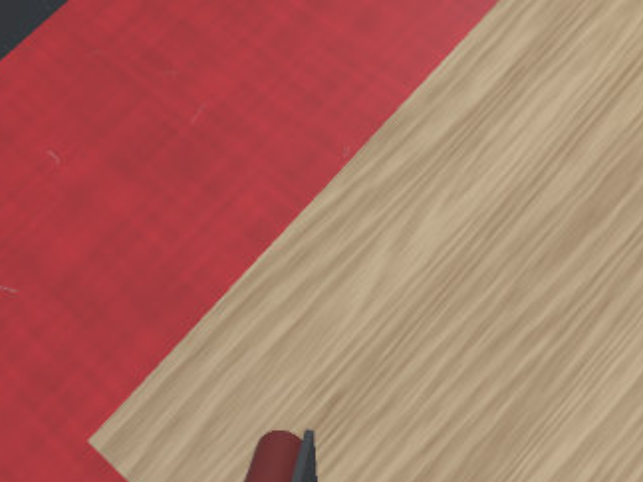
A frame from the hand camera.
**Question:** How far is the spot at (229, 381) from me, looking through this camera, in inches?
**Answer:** 10.7 in.

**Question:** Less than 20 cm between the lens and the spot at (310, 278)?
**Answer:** No.

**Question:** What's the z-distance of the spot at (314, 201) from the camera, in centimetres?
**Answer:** 29.2 cm.

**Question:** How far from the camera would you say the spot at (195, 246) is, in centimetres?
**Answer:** 29.7 cm.

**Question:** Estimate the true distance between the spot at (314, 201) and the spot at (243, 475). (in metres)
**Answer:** 0.085 m.

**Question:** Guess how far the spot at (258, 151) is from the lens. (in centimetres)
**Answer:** 30.7 cm.

